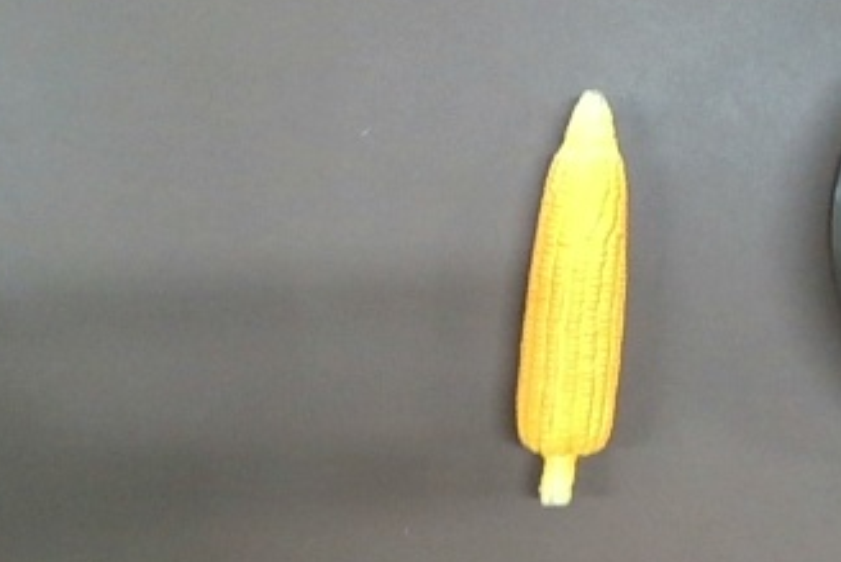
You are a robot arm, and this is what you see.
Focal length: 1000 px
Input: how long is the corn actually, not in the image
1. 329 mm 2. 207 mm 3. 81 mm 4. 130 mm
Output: 2
